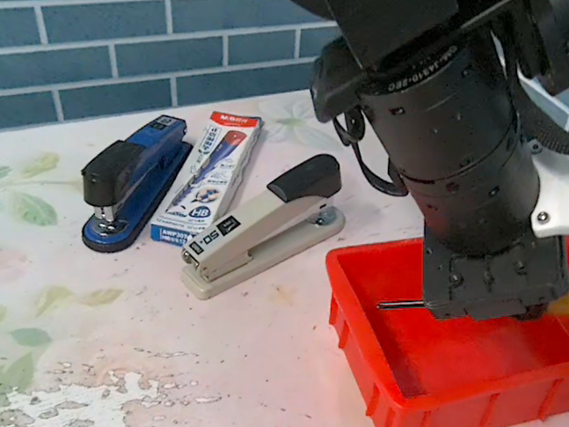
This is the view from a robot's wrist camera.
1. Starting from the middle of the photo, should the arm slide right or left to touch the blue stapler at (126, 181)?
Left.
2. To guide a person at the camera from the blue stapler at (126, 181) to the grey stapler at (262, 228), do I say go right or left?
Right.
